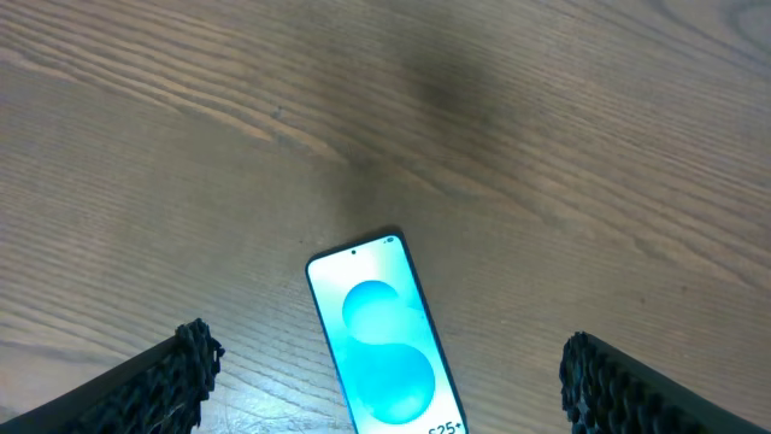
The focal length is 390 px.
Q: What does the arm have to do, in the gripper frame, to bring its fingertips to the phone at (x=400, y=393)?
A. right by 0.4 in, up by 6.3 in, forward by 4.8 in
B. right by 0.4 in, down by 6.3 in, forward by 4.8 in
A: B
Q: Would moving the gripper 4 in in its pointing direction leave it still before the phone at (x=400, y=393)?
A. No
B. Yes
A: B
